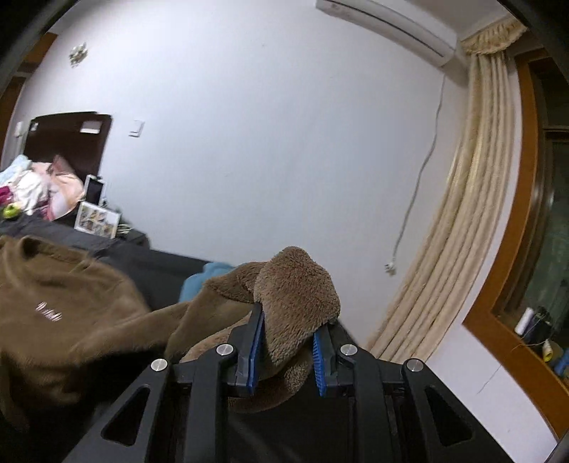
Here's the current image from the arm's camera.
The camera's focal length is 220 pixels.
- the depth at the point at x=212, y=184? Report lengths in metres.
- Roughly 0.952 meters from the viewpoint.
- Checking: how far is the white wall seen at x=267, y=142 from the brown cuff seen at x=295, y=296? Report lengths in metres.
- Close to 0.949 meters.
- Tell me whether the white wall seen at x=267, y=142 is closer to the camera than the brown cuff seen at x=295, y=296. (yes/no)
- no
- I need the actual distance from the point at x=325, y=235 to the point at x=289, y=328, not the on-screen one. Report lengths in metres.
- ~0.942 meters
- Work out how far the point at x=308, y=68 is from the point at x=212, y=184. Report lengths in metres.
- ~0.751 meters
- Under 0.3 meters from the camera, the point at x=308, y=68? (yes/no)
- no
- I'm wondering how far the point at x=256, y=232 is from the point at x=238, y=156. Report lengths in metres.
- Somewhere around 0.366 meters.
